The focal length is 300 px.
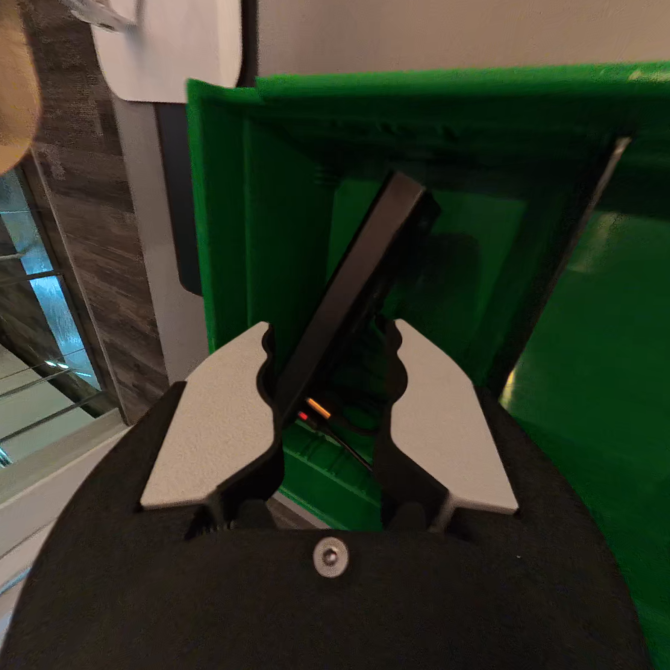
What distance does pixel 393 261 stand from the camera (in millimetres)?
160

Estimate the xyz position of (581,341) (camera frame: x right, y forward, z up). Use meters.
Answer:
(0.136, 0.168, -0.005)

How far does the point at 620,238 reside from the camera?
14.6 centimetres

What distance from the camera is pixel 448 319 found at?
199 mm

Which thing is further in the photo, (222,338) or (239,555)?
(222,338)

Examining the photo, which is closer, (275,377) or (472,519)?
(472,519)

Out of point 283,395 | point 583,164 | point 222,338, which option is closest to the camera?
point 583,164

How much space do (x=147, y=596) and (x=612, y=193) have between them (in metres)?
0.21

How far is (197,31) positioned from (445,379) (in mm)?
285

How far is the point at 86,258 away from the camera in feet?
6.60

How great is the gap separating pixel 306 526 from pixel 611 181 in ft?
6.97

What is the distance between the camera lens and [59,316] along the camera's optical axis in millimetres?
2593

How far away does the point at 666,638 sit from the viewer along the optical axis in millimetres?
144

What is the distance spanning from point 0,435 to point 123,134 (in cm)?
409.6

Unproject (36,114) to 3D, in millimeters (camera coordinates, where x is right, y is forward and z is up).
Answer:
(-131, 136, 95)

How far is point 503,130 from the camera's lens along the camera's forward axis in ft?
0.33

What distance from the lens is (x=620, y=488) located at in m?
0.18

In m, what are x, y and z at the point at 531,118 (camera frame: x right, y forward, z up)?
(0.056, 0.088, 0.061)

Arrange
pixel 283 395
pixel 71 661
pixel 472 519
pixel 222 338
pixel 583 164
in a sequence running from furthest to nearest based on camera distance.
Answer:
pixel 283 395 > pixel 222 338 > pixel 583 164 > pixel 472 519 > pixel 71 661

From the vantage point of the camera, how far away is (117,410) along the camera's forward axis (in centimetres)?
288.4

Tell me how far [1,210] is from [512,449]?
3.54 metres

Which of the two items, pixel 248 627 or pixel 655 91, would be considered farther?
pixel 655 91

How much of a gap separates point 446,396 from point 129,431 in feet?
0.28
